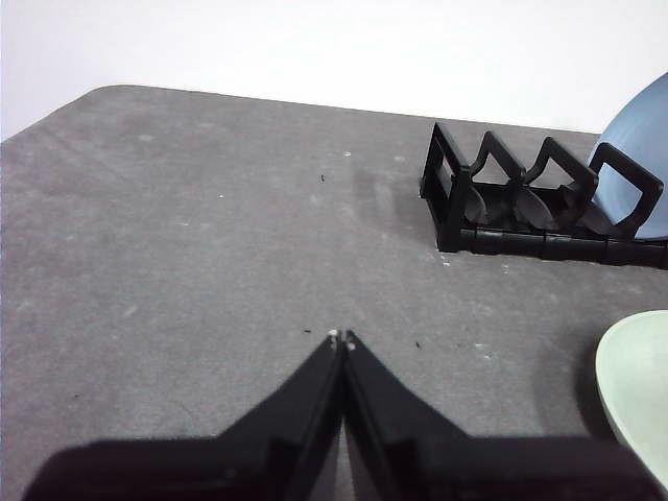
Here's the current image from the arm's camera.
Could you estimate how far the plate rack at (522, 209) is from the camera? Reply in plain English.
The plate rack at (522, 209) sits about 46.4 cm away.

By how much does the camera's distance to the spot at (570, 116) exceed its distance to the spot at (78, 273)? Reply in plain English.
Close to 44.5 cm.

How far away from the viewer does the spot at (619, 100) sit? Reply in plain English.
76.6 cm or so.

distance from camera to the spot at (77, 231)? Reply in plain English.
It's 38.1 cm away.

